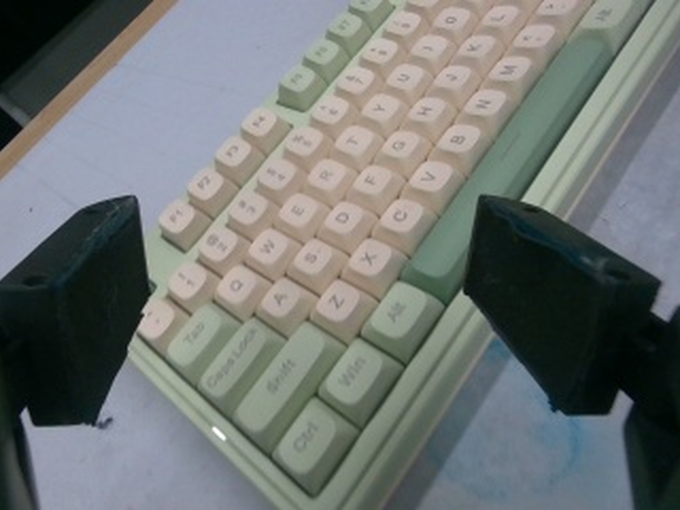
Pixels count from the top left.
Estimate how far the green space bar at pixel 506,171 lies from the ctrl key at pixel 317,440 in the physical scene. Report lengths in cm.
10.7 centimetres
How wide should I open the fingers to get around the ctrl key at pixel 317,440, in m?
0.017 metres
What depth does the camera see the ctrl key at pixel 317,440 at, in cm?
13.2 centimetres
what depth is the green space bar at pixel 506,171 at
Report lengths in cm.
15.4 centimetres
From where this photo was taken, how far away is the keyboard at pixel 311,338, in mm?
149 millimetres
